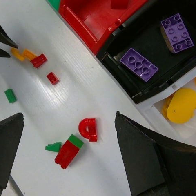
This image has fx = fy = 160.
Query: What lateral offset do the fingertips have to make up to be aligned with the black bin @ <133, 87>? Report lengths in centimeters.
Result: right: 10.8 centimeters
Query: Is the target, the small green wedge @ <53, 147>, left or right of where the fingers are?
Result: left
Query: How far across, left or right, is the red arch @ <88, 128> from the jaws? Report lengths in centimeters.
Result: right: 3.3 centimeters
